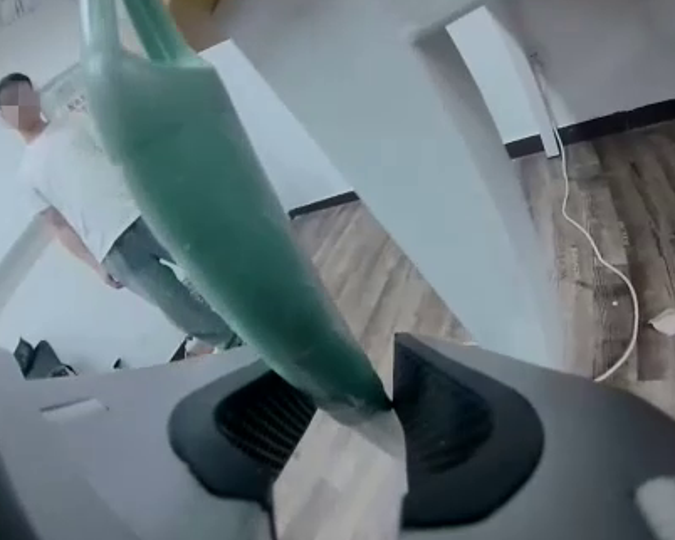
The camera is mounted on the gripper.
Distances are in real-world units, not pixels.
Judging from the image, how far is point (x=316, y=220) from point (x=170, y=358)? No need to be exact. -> 161cm or so.
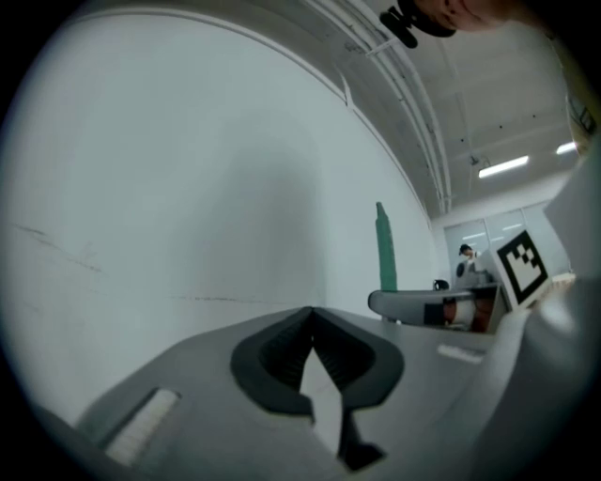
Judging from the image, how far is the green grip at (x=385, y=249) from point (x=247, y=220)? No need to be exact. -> 20cm or so.
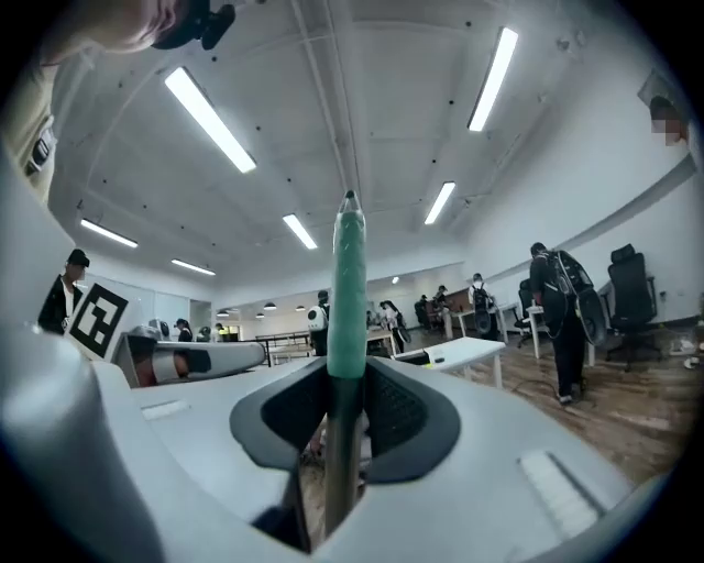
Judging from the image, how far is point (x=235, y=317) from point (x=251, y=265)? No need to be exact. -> 190cm or so.
